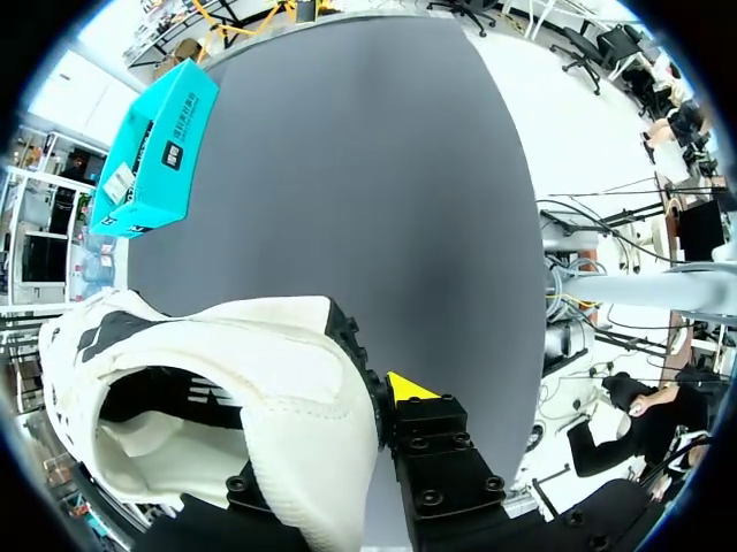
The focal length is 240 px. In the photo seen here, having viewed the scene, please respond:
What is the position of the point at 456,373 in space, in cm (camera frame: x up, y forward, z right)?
(-14.7, 35.5, 14.5)

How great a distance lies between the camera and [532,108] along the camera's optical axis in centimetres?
104.8

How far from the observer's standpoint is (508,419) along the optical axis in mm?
342

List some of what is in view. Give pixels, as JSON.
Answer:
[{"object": "white shoe", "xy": [278, 381]}]

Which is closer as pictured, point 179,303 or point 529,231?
point 529,231

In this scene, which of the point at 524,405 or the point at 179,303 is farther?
the point at 179,303

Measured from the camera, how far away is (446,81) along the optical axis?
35.8 cm

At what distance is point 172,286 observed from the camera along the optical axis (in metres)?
0.412

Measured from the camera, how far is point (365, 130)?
1.224 feet

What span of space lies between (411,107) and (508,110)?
0.688 feet

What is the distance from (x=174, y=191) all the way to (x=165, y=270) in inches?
7.17

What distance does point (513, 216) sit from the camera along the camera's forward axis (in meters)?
0.347

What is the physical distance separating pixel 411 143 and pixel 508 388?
458 millimetres

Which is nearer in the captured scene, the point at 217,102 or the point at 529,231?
the point at 529,231

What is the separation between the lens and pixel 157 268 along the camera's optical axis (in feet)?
1.375

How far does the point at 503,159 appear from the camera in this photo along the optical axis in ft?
1.140

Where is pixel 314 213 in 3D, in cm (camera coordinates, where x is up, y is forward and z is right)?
(11.2, 37.9, -8.4)

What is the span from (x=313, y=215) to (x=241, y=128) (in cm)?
29.5
